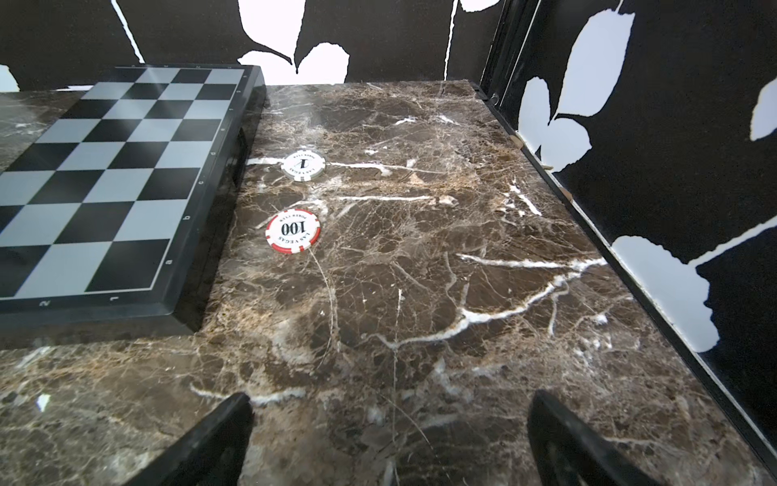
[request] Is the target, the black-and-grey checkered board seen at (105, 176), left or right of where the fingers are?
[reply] left
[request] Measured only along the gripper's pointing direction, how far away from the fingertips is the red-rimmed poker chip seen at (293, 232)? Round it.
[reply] 0.12 m
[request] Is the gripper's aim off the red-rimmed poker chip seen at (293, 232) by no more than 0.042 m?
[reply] no
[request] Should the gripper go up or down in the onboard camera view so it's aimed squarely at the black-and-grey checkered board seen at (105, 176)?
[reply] up
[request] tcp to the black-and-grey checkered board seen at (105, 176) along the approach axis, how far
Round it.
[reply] 0.12 m
